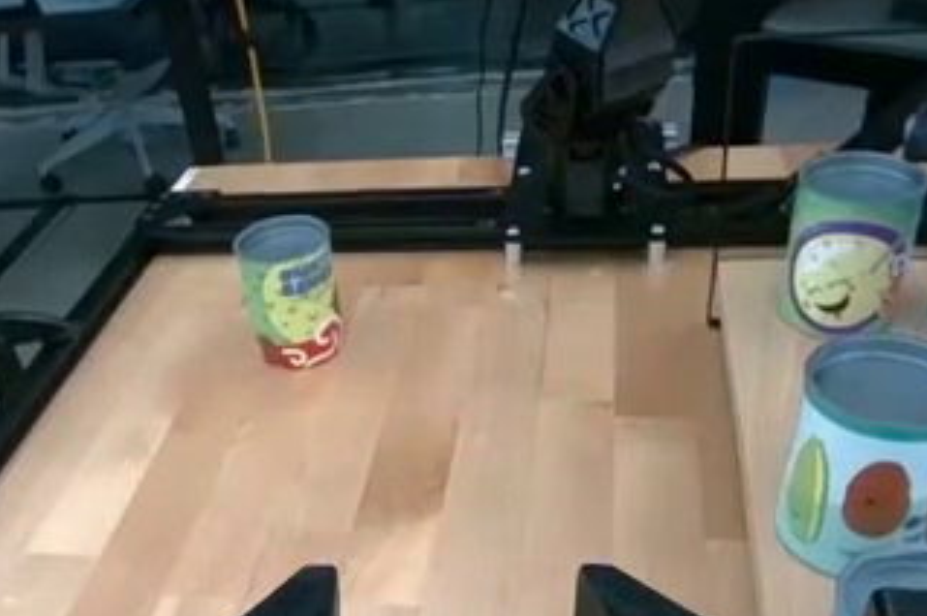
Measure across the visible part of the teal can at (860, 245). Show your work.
Actual size: about 5.9 cm
Endpoints: (791, 232), (907, 255)
Size in pixels = sqrt((907 - 791)^2 + (255 - 232)^2) = 118 px
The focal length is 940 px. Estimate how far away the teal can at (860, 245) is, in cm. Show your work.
Distance = focal length * actual size / size in pixels = 940 * 5.9 / 118 = 47.0 cm
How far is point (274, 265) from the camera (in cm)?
60.3
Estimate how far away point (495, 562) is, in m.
0.49
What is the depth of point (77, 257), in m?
2.65
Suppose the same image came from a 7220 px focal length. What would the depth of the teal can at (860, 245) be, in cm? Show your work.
Distance = focal length * actual size / size in pixels = 7220 * 5.9 / 118 = 361.0 cm
